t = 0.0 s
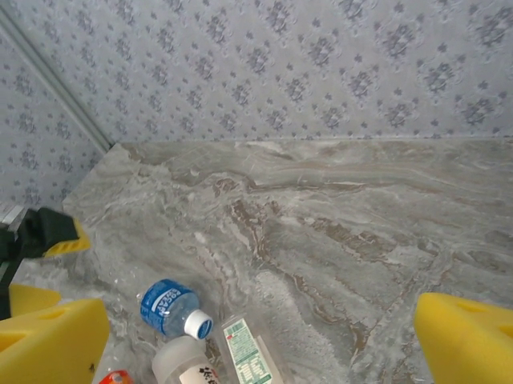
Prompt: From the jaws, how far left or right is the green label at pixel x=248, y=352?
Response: 0.9 centimetres left.

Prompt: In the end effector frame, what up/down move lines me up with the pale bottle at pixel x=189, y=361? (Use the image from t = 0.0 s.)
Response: 24.1 centimetres down.

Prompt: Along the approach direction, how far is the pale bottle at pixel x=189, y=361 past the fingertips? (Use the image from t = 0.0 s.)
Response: ~15.9 centimetres.

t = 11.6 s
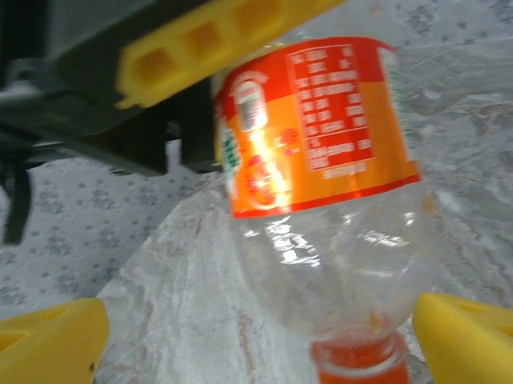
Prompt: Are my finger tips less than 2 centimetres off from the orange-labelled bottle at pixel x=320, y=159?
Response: No.

